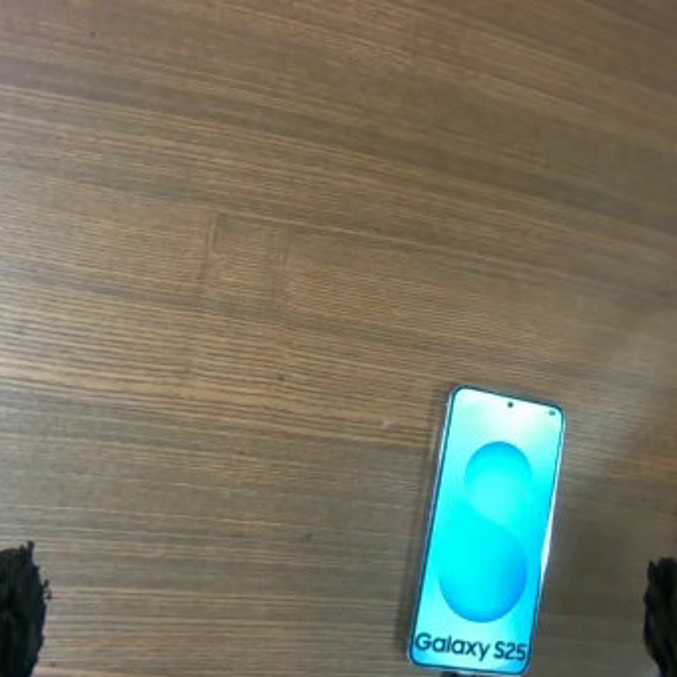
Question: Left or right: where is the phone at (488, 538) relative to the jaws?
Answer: Right, no doubt.

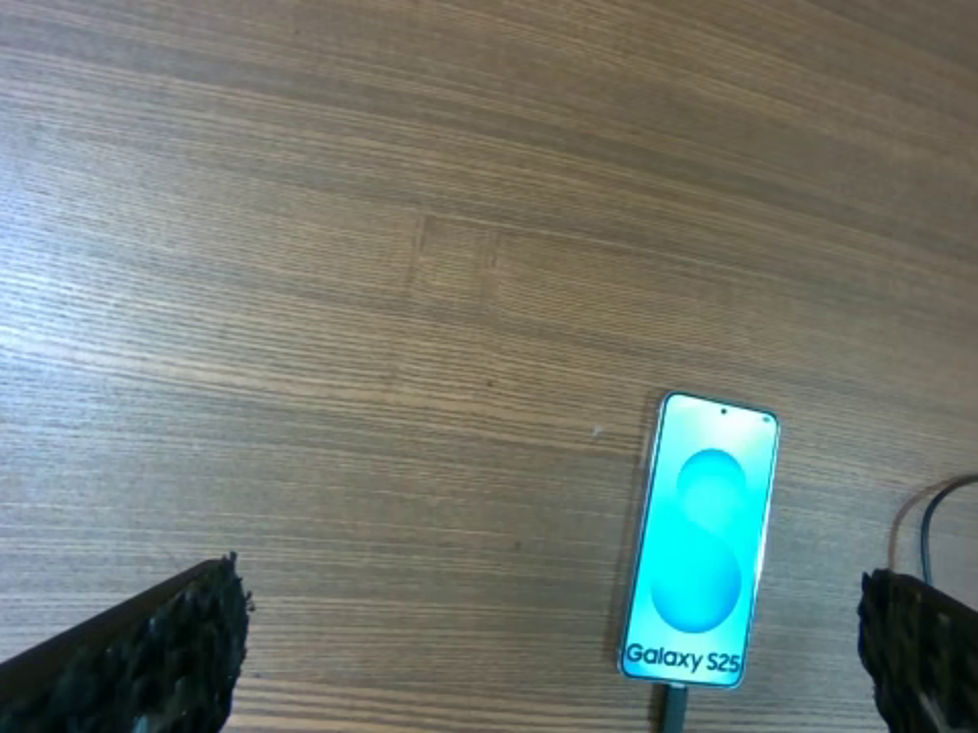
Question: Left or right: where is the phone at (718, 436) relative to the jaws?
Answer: Right, no doubt.

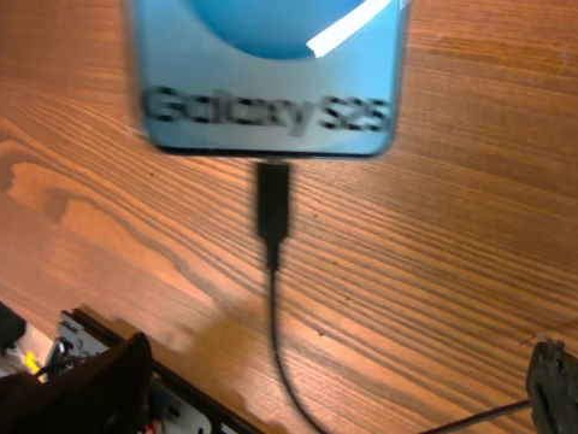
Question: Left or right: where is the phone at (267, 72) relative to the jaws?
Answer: Left, no doubt.

